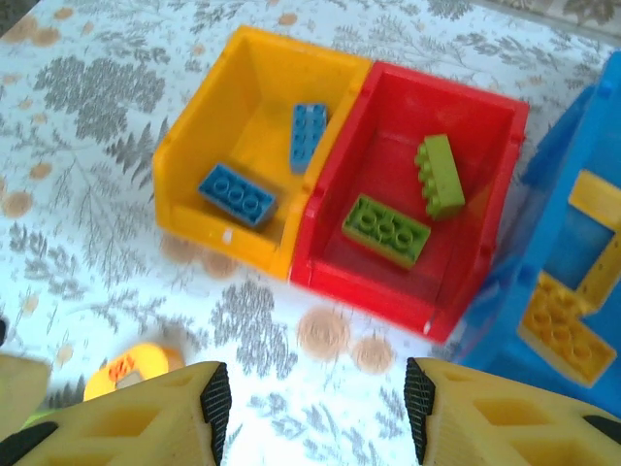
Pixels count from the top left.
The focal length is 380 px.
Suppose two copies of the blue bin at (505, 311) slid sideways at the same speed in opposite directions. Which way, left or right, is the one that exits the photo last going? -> left
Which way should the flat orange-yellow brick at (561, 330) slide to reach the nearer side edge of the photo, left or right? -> right
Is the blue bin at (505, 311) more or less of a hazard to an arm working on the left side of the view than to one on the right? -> less
